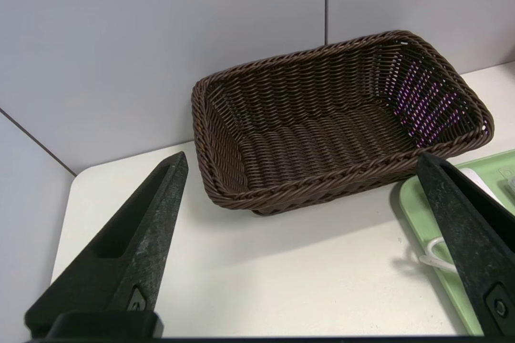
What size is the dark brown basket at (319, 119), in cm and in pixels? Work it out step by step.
Real size ≈ 29.6 cm
Edge pixels: (197, 153), (470, 89)
Size in the image = √((470 - 197)² + (153 - 89)²) = 280 px
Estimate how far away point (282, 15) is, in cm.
35.2
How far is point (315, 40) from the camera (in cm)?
38.6
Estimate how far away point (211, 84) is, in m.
0.380
